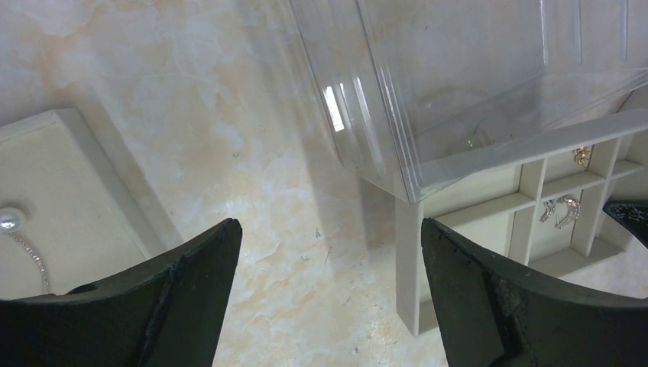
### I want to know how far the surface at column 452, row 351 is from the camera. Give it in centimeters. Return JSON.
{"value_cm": 11.1}

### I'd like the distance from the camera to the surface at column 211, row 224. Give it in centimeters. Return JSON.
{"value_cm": 25.8}

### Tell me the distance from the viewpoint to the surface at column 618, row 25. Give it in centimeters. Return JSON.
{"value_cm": 34.8}

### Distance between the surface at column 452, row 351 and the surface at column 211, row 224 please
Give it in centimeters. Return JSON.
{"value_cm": 20.0}

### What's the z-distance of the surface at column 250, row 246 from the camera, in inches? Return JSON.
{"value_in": 10.8}

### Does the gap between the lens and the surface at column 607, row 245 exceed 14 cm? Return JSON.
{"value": true}

